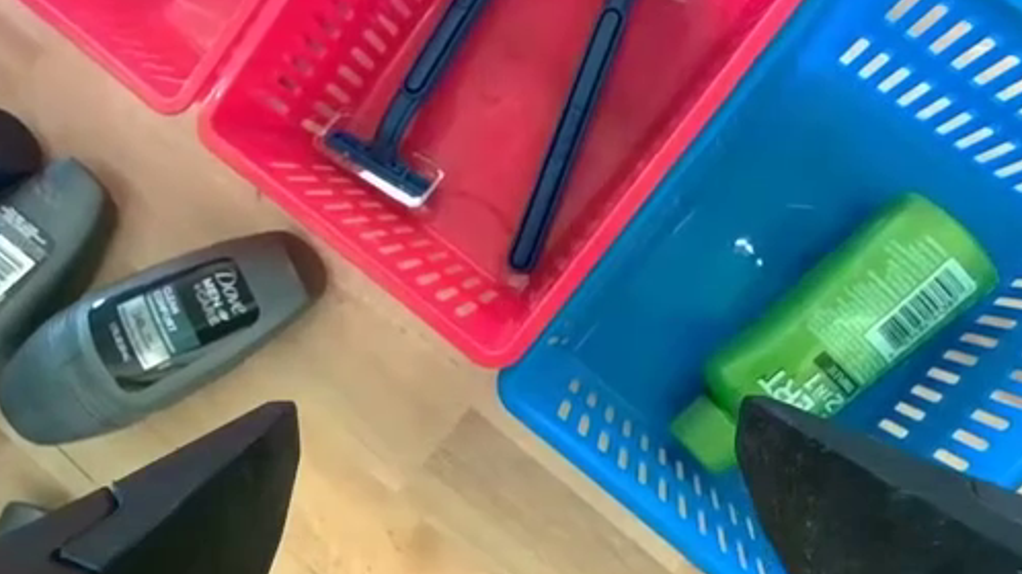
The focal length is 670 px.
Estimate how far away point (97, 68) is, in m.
0.255
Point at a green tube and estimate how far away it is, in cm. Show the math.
Position in the image: (844, 326)
Endpoints: (685, 448), (963, 228)
Apparent span = √((963 − 685)² + (448 − 228)²) = 355 px
True span ≈ 9.9 cm
Depth = focal length × true span / apparent span = 670 × 9.9 / 355 = 18.7 cm
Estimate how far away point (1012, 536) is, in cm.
6.3
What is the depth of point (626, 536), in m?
0.232
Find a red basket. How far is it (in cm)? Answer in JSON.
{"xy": [431, 316], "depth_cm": 18.0}
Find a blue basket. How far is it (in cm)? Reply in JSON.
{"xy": [967, 124], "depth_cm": 19.2}
